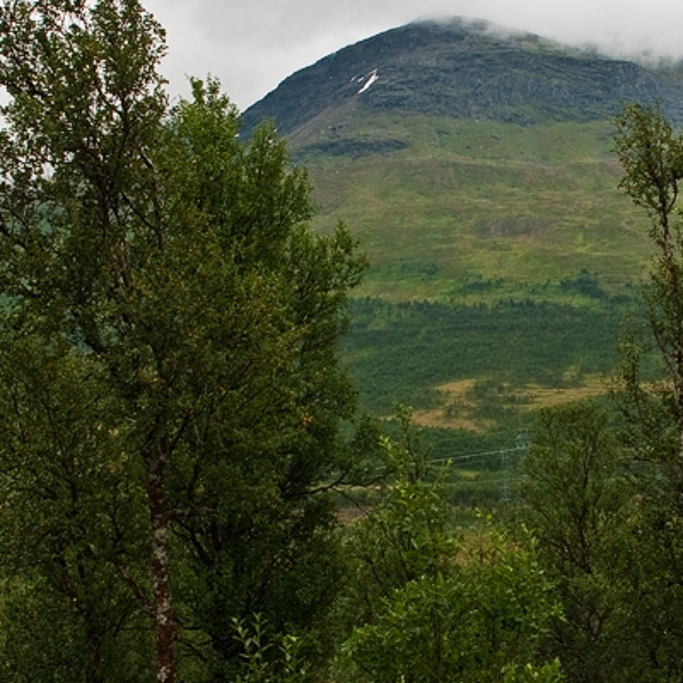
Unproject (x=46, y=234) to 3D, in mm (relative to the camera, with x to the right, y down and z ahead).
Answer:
(-4705, -1656, 14787)

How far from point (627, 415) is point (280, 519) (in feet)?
30.4

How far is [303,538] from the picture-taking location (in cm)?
2096

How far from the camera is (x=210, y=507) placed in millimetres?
16519

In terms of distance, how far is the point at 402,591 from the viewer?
9.24 meters

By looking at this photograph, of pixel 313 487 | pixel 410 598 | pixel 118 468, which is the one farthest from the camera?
pixel 313 487

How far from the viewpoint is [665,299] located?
1411cm

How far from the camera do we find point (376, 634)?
371 inches

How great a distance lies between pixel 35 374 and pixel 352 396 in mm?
8427

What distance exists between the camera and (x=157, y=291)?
45.8 ft

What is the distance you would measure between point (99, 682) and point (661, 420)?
1447 cm

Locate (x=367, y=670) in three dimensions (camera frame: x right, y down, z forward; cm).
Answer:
(30, 371, 974)

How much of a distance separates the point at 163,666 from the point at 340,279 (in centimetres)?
1204

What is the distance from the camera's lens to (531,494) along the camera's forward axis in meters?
37.5

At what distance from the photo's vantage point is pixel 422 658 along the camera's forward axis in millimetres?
9383

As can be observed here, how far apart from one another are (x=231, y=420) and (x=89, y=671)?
31.3 ft

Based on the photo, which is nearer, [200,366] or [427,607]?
[427,607]

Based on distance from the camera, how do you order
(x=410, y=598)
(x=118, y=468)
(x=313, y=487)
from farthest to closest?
(x=313, y=487) > (x=118, y=468) > (x=410, y=598)

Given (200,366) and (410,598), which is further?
(200,366)

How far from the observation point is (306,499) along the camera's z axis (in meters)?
21.9

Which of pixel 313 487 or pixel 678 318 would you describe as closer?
pixel 678 318

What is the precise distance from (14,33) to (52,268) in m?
3.60

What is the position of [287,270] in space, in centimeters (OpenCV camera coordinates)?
(-131, -168, 2253)
